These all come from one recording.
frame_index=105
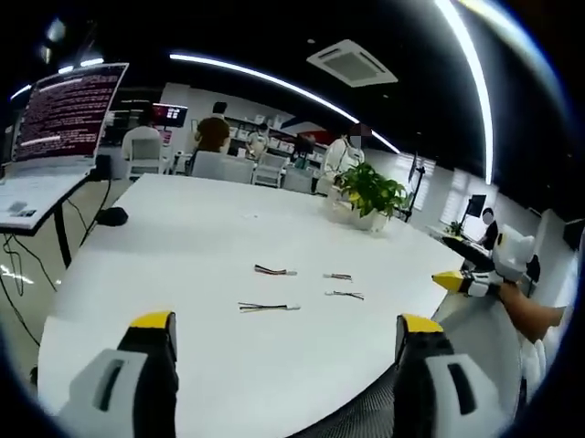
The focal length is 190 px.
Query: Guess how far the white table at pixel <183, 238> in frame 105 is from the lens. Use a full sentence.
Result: The estimated depth of the white table at pixel <183, 238> in frame 105 from the camera is 0.40 m.
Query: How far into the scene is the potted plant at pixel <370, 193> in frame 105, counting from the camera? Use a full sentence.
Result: The distance from the camera to the potted plant at pixel <370, 193> in frame 105 comes out to 0.86 m.
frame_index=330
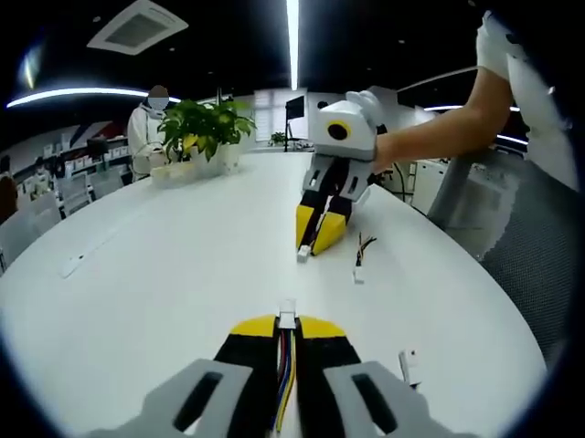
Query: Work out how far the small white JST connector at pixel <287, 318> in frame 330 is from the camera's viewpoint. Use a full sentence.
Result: The distance from the camera to the small white JST connector at pixel <287, 318> in frame 330 comes out to 0.11 m.
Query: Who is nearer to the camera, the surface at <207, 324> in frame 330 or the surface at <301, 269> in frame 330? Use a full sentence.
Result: When the surface at <207, 324> in frame 330 and the surface at <301, 269> in frame 330 are compared by distance to the camera, the closer is the surface at <207, 324> in frame 330.
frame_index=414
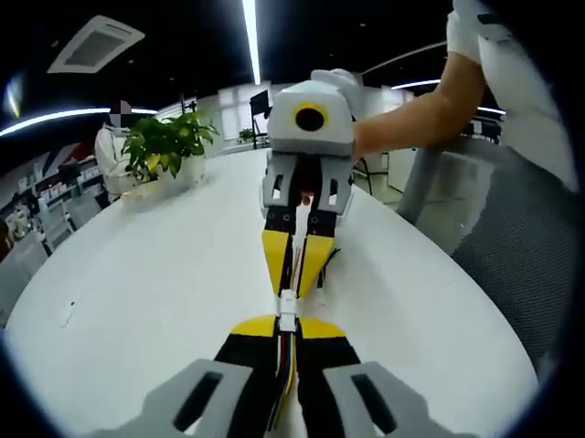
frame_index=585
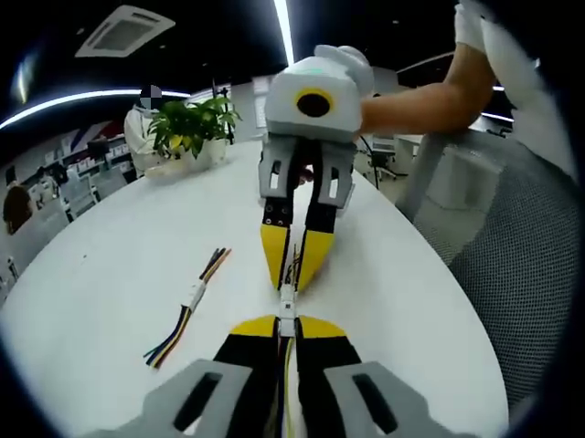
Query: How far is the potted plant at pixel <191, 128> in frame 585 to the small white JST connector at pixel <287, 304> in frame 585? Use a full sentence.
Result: A string stretched from the potted plant at pixel <191, 128> in frame 585 to the small white JST connector at pixel <287, 304> in frame 585 would measure 0.69 m.
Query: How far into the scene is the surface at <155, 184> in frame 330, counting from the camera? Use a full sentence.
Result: The surface at <155, 184> in frame 330 lies at roughly 0.60 m from the camera.
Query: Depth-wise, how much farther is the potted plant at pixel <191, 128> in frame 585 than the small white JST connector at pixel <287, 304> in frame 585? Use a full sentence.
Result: The depth of the potted plant at pixel <191, 128> in frame 585 exceeds that of the small white JST connector at pixel <287, 304> in frame 585 by 0.43 m.
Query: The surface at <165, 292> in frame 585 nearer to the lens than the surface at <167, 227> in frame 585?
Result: yes
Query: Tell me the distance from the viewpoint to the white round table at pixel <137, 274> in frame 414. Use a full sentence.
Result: The white round table at pixel <137, 274> in frame 414 lies at roughly 0.22 m from the camera.
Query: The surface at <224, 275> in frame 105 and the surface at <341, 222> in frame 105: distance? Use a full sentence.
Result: Measured point to point, the surface at <224, 275> in frame 105 and the surface at <341, 222> in frame 105 are 0.73 m apart.
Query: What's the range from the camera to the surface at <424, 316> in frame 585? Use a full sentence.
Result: The surface at <424, 316> in frame 585 lies at roughly 0.12 m from the camera.
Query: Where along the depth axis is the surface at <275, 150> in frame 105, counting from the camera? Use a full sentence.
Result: The camera is separated from the surface at <275, 150> in frame 105 by 5.30 m.
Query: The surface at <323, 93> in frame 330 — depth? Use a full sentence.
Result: The surface at <323, 93> in frame 330 lies at roughly 4.47 m from the camera.
